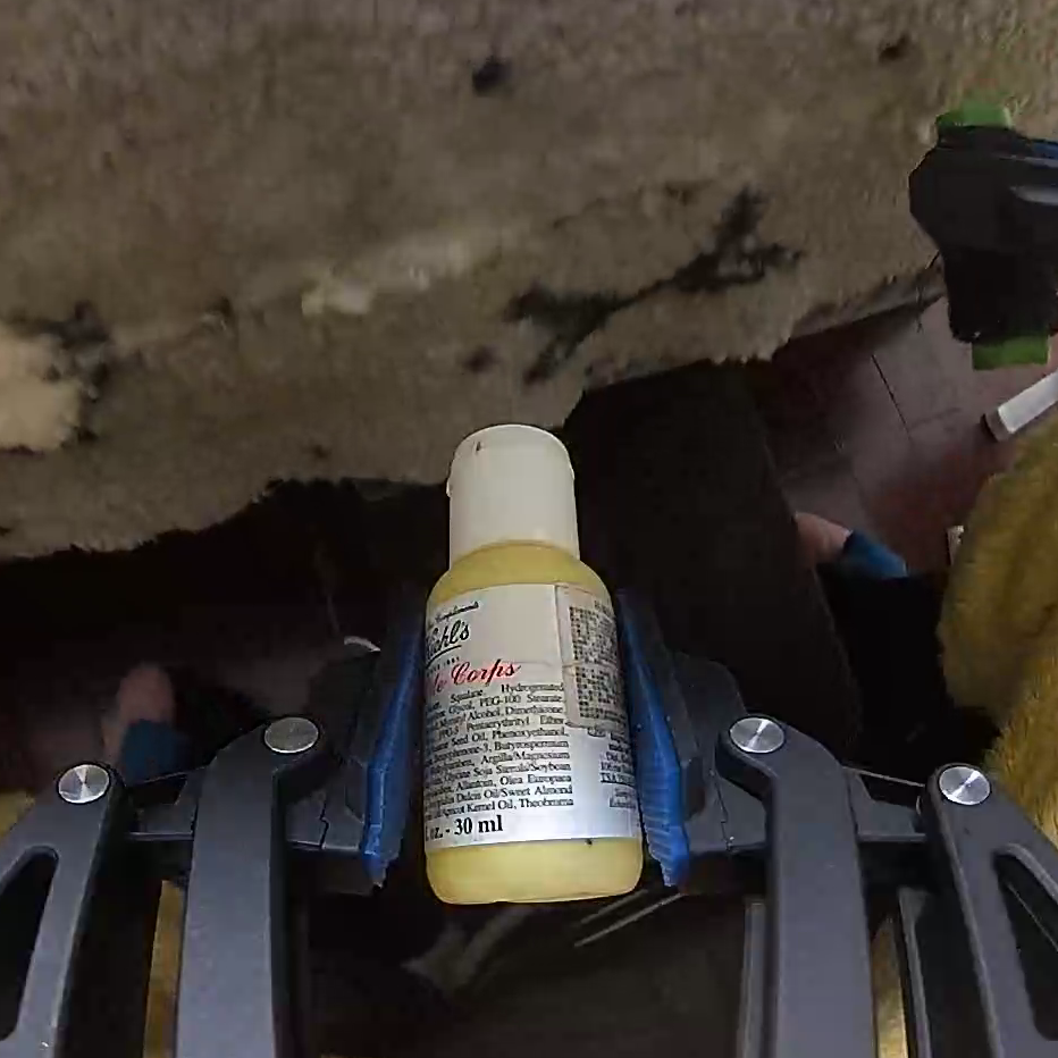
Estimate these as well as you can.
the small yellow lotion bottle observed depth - 8.8 centimeters
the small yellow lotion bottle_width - 2.9 centimeters
